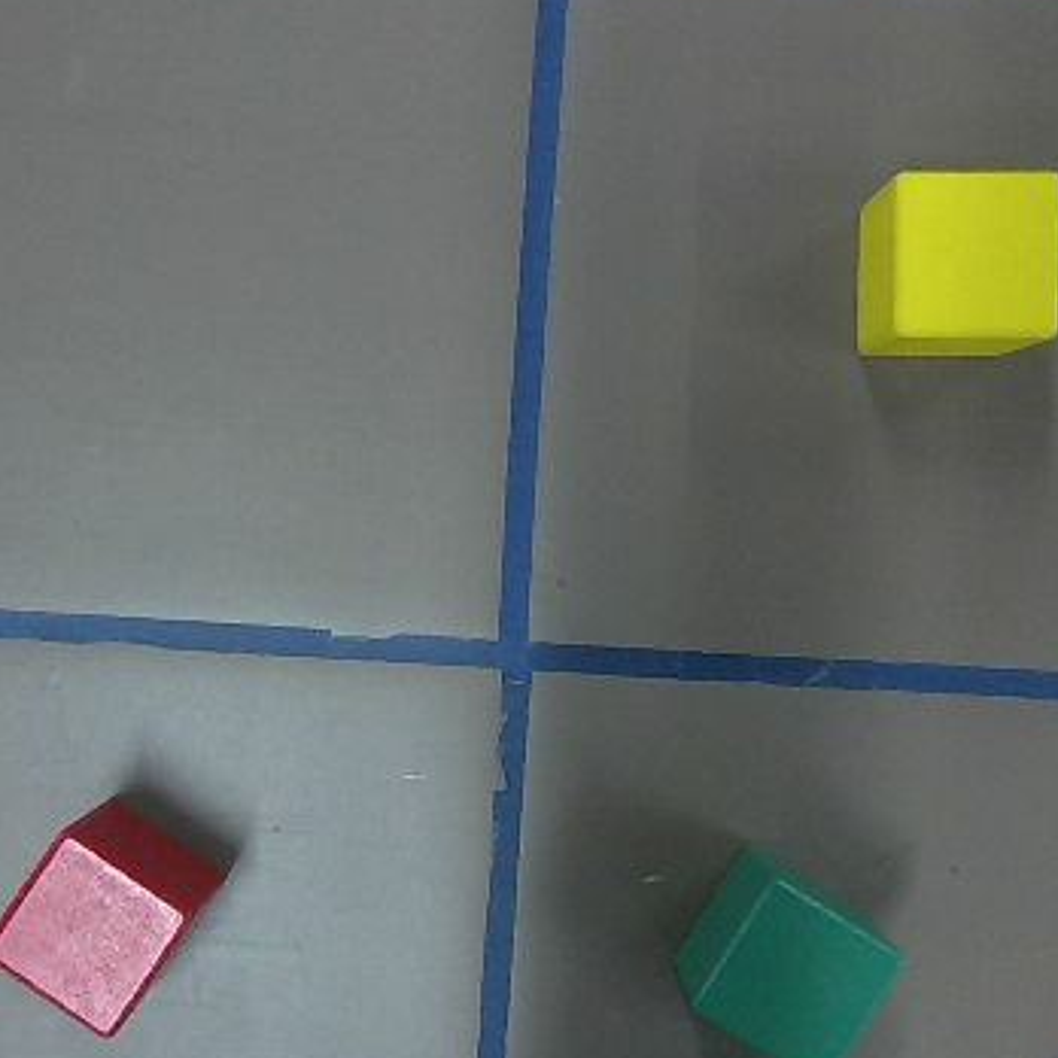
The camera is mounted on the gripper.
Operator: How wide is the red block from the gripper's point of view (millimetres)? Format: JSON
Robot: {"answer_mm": 47}
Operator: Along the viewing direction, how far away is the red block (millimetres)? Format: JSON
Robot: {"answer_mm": 430}
